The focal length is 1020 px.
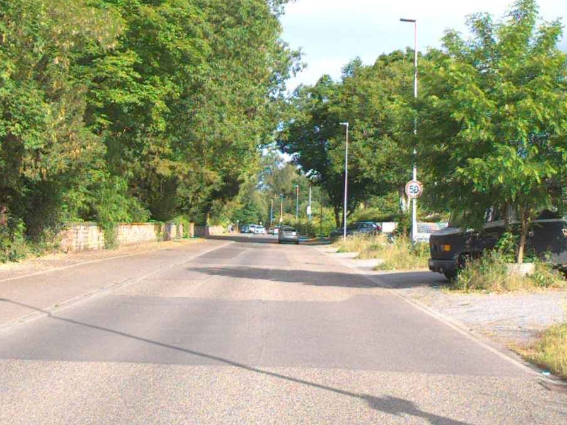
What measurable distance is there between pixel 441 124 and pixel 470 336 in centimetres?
947

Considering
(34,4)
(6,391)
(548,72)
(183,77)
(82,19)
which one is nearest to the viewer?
(6,391)

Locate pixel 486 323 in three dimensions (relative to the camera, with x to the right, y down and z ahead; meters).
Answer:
(3.14, 1.64, 15.79)

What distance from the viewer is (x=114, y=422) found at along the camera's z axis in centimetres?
767

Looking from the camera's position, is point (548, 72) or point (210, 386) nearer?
point (210, 386)

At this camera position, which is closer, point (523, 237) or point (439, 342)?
point (439, 342)

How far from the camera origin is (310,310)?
1697 centimetres

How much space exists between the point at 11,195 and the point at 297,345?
2152 centimetres

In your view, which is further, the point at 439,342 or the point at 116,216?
the point at 116,216

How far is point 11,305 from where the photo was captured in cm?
1587

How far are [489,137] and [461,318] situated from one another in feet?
20.1

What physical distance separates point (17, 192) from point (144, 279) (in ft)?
28.3

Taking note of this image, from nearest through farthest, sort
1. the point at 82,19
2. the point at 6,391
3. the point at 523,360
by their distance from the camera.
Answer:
the point at 6,391, the point at 523,360, the point at 82,19

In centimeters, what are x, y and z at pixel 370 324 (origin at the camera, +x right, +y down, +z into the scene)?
(128, 159, 1505)

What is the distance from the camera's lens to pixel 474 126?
70.6ft

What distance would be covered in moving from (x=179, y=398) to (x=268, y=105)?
55845 mm

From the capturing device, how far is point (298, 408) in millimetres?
8284

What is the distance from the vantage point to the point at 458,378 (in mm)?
10094

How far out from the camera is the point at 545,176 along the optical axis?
2219 centimetres

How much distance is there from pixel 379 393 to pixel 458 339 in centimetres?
477

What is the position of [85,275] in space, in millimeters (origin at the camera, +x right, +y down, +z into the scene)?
(-4736, 1430, 24207)

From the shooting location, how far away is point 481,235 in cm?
2554

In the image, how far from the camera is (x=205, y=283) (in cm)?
2397
